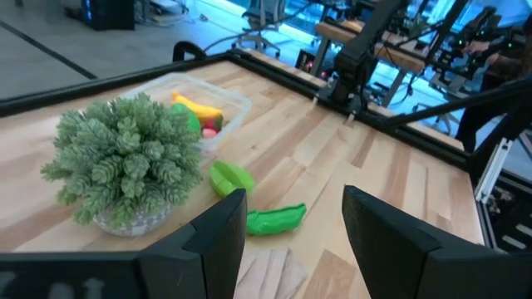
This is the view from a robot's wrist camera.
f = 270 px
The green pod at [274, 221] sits 24.3 cm from the gripper's fingertips.
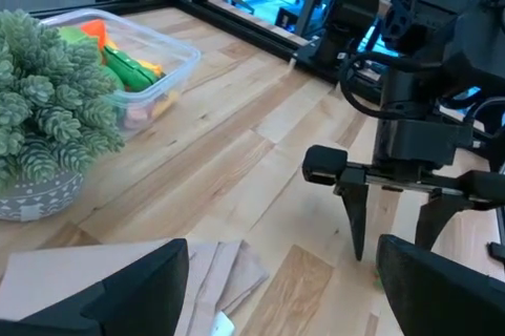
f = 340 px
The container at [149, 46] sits 42.5 cm from the gripper's fingertips.
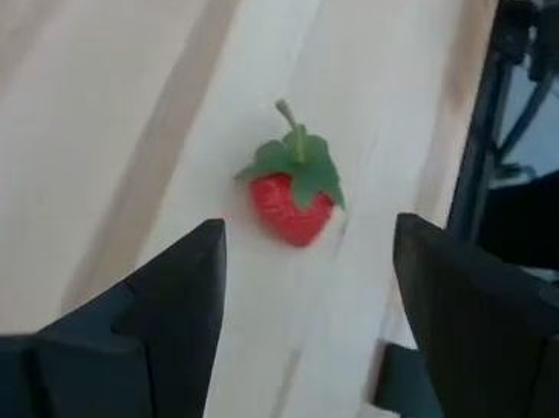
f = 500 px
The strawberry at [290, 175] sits 5.8 cm from the gripper's fingertips.
